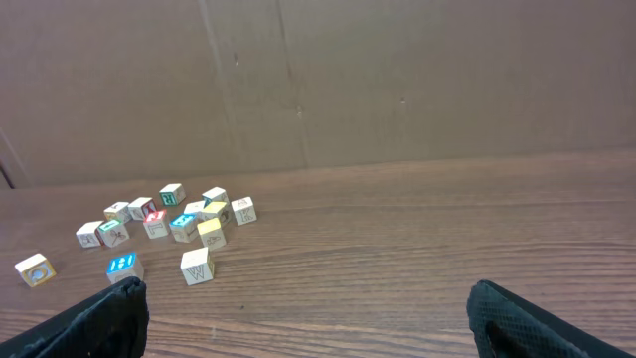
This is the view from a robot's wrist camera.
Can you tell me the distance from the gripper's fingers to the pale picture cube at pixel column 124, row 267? Roughly 0.389 meters
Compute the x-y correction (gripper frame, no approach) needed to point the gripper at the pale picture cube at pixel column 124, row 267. Left by 0.237 meters, then down by 0.194 meters
